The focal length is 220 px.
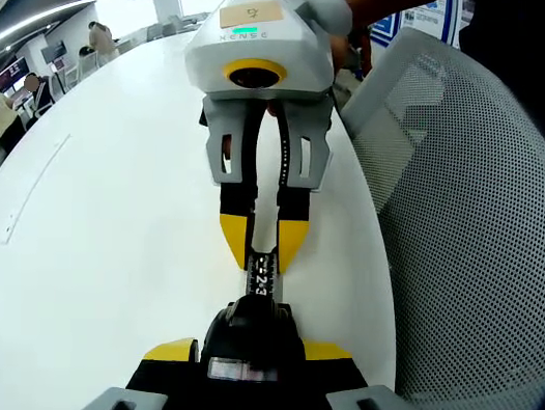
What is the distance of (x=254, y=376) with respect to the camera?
0.06 m

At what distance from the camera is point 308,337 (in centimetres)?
14.5

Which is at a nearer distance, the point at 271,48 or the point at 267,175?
the point at 271,48

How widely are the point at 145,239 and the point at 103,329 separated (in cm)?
10.2

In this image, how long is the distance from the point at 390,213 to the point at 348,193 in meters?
0.06

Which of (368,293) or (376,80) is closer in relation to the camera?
(368,293)

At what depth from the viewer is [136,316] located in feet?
0.48

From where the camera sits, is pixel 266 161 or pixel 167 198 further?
pixel 266 161

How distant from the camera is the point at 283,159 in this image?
0.492 ft

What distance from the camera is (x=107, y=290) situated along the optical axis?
0.16 metres

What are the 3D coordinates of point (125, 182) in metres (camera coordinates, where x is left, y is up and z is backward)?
(0.188, 0.036, -0.239)

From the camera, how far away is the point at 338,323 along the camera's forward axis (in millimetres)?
152

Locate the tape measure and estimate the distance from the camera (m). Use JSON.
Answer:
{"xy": [249, 384], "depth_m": 0.060}

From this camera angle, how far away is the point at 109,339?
0.418ft

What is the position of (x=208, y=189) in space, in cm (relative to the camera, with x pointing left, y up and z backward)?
(6.8, 1.8, -22.9)

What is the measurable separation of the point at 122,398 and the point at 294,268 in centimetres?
15.8

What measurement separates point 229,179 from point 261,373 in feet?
0.40

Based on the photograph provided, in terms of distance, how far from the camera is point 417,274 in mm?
176
